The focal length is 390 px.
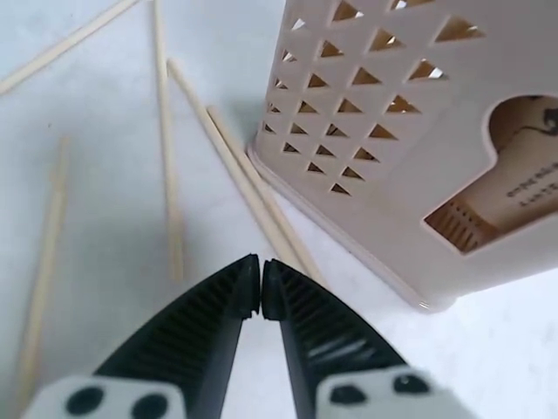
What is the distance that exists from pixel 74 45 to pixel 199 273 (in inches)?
6.68

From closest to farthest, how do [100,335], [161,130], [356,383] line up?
1. [356,383]
2. [100,335]
3. [161,130]

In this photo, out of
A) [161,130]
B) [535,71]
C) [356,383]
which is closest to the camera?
[356,383]

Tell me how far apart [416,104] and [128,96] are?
177 mm

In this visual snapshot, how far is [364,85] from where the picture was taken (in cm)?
14.4

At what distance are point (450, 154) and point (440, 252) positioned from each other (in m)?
0.057

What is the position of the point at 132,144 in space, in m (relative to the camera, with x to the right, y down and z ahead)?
(-0.081, -0.034, 0.228)

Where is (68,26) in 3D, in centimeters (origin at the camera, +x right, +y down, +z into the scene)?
(-13.3, -11.5, 25.8)

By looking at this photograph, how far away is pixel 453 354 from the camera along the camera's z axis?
0.211 meters

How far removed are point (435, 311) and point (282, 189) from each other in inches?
4.24

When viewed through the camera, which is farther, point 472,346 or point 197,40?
point 197,40

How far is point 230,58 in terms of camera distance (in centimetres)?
27.4

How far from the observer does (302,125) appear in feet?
0.601

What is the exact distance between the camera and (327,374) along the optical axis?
8.1 cm

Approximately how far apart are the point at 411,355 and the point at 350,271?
0.169 feet

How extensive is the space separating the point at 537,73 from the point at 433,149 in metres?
0.043

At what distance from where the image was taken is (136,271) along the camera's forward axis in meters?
0.197

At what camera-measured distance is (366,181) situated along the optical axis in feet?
0.584

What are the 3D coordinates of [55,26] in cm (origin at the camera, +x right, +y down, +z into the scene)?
(-14.1, -11.4, 25.5)

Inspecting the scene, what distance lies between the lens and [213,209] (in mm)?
219

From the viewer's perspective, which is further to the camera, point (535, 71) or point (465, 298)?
point (465, 298)

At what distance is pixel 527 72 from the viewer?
104mm

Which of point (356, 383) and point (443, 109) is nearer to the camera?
point (356, 383)
